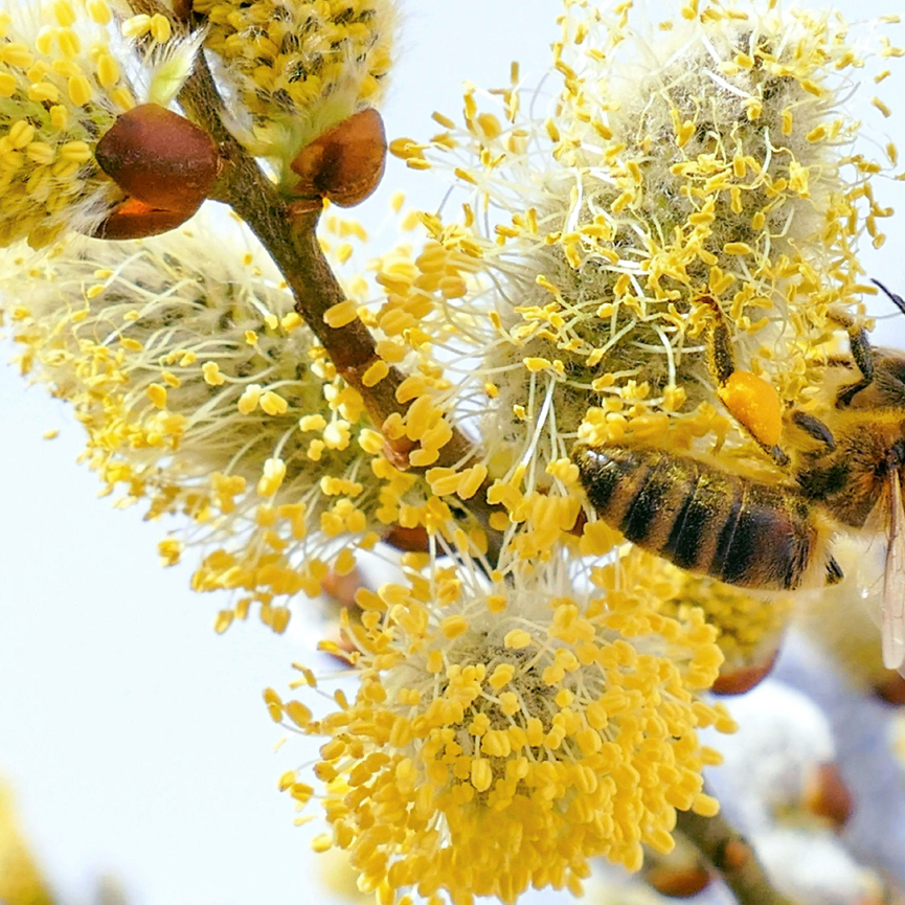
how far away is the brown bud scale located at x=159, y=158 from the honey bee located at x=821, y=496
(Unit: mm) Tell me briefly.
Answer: About 26 millimeters, straight-line.
